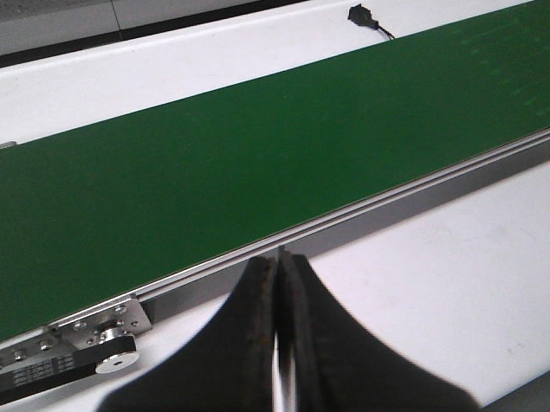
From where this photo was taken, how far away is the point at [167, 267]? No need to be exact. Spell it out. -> twenty-eight centimetres
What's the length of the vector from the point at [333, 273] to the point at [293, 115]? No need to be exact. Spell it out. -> fourteen centimetres
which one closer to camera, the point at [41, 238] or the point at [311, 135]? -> the point at [41, 238]
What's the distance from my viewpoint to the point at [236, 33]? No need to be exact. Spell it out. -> fifty-one centimetres
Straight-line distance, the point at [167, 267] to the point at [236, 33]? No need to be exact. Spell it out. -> thirty-four centimetres
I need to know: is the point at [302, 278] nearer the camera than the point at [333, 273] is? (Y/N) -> Y
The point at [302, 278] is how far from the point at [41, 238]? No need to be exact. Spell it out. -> twenty-five centimetres
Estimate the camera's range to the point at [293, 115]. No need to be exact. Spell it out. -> thirty-five centimetres
